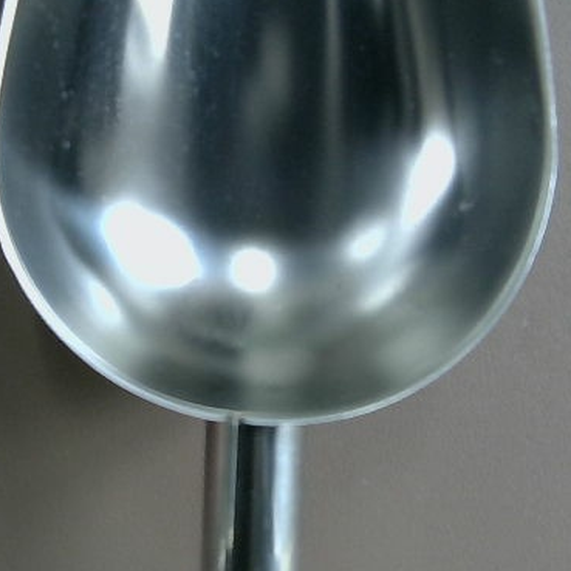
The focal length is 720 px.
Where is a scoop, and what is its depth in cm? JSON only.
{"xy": [270, 135], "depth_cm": 14.7}
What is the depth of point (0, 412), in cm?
17.5
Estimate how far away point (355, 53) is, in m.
0.146
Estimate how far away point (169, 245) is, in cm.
14.2
